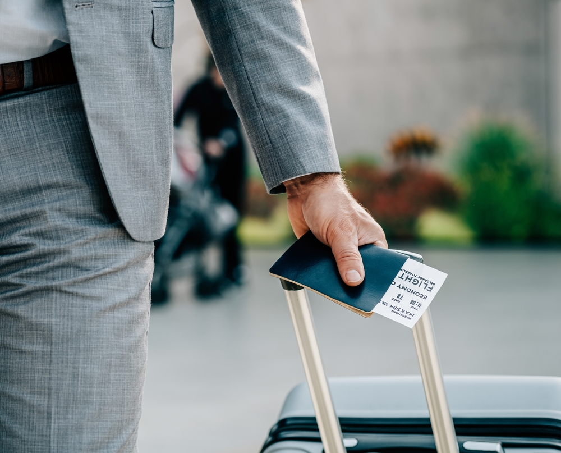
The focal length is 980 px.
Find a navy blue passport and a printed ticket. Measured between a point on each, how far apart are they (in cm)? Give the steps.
Navy blue passport: pixel (327, 277), depth ≈ 107.0 cm
Printed ticket: pixel (410, 293), depth ≈ 105.4 cm
Difference in the image plane ≈ 9.0 cm
Depth difference = 107.0 − 105.4 = 1.6 cm
Straight-line distance = √(difference in the image plane² + depth difference²) = √(9.0² + 1.6²) = 9.1 cm
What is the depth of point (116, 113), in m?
1.039
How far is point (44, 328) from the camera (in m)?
1.019
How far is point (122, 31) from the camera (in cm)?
103.9
